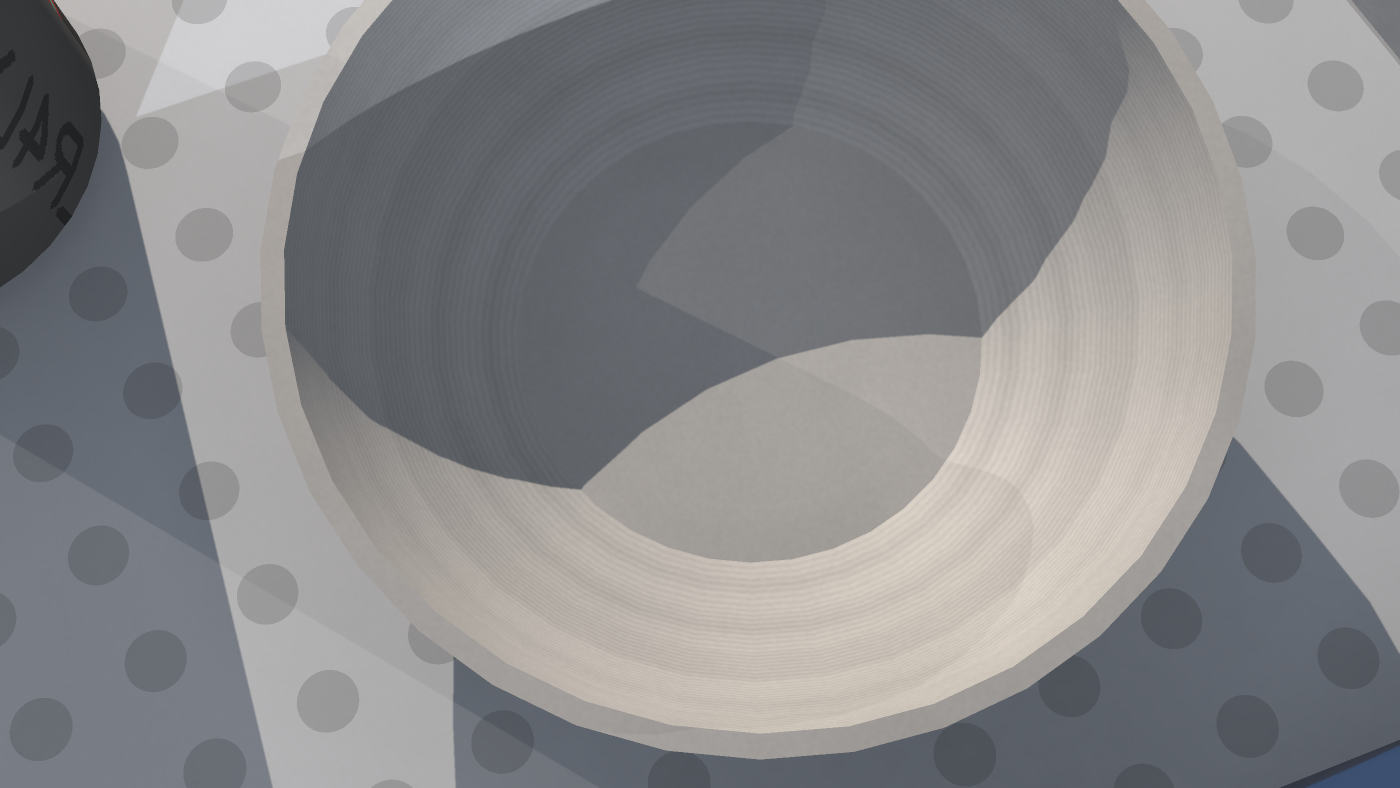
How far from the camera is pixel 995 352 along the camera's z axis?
25.3cm

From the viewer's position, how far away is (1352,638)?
247mm

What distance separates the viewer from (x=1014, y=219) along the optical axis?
0.254 metres

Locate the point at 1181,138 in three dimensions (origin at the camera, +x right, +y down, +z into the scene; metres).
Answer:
(0.064, -0.034, 0.232)

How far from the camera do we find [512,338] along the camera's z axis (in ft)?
0.832

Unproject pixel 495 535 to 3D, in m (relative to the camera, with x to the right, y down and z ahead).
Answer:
(-0.027, 0.019, 0.235)

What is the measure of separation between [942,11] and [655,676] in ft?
0.341

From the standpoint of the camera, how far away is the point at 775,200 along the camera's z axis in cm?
26.1

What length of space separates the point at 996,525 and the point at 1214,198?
0.170 feet

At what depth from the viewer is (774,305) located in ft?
0.840

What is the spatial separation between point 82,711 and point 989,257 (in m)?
0.144

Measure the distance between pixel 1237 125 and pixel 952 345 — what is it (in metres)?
0.059

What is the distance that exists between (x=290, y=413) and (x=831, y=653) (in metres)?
0.076

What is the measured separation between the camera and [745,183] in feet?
0.858

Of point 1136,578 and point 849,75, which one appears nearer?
point 1136,578

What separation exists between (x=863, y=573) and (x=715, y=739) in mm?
44

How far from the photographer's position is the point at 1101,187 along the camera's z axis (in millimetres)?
244

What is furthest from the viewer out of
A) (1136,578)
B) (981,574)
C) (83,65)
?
(83,65)

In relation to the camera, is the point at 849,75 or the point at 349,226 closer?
the point at 349,226

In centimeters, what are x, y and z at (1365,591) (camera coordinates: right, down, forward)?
(9.5, 2.8, 24.9)

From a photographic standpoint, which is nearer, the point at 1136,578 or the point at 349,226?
the point at 1136,578

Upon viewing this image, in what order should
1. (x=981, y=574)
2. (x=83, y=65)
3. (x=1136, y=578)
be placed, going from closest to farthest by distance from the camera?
(x=1136, y=578)
(x=981, y=574)
(x=83, y=65)

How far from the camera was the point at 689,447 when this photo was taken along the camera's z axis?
0.820 feet
